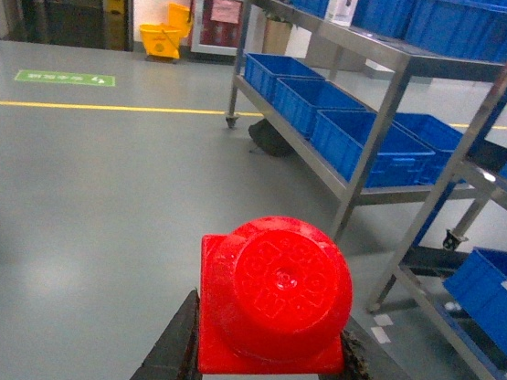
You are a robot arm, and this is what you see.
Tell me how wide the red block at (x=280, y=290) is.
around 3.2 centimeters

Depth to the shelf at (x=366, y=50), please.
around 130.2 centimeters

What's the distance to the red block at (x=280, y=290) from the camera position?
around 6.8 centimeters

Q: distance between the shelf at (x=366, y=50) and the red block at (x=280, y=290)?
around 147.0 centimeters

